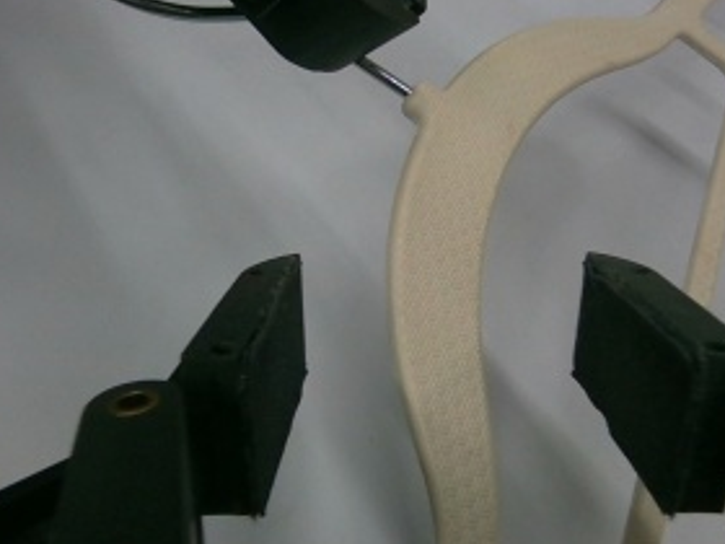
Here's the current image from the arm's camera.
Distance, the point at (42, 382) to the point at (591, 490)? Report lengths in cm. 13.3 cm
What is the Euclidean distance between the point at (708, 501) and the point at (539, 452)? Report lengths in cm. 5.6 cm
Is the separation between the point at (376, 335) and the camera under 10 cm? no
Which is closer to where the photo was taken from, the point at (708, 501) or the point at (591, 490)? the point at (708, 501)
